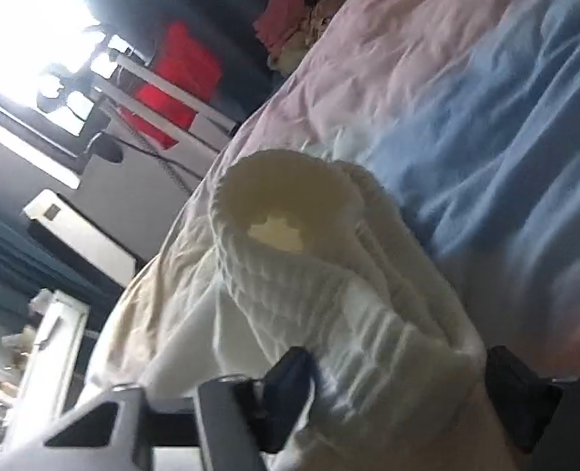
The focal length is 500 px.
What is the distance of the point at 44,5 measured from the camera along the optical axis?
156.5 cm

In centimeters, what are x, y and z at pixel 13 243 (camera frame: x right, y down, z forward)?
(-121.3, 2.3, 193.5)

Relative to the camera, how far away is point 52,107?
106.8cm

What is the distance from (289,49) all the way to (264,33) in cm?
13.1

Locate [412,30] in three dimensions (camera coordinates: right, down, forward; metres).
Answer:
(0.101, -0.183, 0.407)

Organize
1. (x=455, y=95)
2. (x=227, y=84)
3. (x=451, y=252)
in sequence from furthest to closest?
(x=227, y=84) > (x=455, y=95) > (x=451, y=252)

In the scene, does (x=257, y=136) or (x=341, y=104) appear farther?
(x=257, y=136)

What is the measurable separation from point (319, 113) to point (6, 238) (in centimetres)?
192.4

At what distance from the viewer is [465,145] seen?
26.7 cm

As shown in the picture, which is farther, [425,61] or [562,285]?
[425,61]

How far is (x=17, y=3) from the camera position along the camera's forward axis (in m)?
1.548

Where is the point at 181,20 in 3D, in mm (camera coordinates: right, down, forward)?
(-384, -698, 1522)

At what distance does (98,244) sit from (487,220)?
55.41 inches

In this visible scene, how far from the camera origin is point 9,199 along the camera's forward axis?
1.918 metres

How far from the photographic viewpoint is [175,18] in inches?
59.87

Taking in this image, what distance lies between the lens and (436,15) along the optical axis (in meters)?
0.381

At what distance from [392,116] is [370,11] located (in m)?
0.183

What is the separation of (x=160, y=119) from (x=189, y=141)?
3.66 inches

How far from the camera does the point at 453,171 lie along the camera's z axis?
0.881 ft

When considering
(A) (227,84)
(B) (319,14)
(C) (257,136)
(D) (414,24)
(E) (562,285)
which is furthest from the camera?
(A) (227,84)

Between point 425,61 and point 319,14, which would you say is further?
point 319,14

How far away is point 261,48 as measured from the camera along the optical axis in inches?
61.71

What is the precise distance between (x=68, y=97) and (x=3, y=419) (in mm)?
1341
